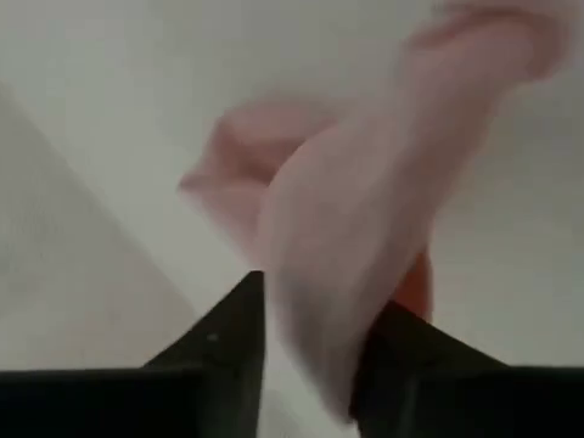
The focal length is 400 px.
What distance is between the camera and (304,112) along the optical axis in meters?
0.14

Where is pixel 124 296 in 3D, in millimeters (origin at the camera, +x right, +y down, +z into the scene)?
(-84, 39, 193)

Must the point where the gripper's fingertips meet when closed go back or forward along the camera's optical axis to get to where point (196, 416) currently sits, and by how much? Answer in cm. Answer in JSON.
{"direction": "back", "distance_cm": 7.5}

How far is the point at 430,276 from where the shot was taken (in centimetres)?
15.6

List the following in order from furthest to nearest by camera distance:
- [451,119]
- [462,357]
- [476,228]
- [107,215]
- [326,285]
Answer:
[107,215] > [476,228] > [451,119] > [326,285] > [462,357]

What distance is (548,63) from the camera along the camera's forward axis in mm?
112

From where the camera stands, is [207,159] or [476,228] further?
[207,159]

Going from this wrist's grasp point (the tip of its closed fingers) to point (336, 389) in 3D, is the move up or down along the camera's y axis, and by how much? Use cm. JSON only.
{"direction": "down", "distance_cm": 2.0}

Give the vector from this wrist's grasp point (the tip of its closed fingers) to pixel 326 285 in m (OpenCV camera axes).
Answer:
(0.004, -0.002, -0.014)

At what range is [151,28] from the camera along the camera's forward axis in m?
0.15

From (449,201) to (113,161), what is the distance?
0.15 meters

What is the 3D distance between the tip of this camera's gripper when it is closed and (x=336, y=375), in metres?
0.03

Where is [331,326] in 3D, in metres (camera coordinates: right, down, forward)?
(0.009, 0.024, 0.090)

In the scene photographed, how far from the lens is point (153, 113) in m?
0.17

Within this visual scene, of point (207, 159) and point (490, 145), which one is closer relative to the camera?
point (490, 145)

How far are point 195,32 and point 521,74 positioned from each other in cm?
10.8

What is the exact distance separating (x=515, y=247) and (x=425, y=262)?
1.19 inches

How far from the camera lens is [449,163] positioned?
0.12 meters

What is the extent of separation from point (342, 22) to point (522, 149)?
0.07 m

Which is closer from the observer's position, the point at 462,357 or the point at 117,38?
the point at 462,357

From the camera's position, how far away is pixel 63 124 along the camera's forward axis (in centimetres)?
18.7

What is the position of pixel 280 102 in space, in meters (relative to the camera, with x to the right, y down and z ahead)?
(-0.004, -0.043, 0.145)

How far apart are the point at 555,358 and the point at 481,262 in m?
0.05

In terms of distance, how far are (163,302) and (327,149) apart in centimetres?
12.6

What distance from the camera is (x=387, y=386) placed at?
0.07 metres

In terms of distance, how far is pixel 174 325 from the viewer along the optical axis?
0.20 metres

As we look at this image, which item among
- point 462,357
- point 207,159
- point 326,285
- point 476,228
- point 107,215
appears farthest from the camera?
point 107,215
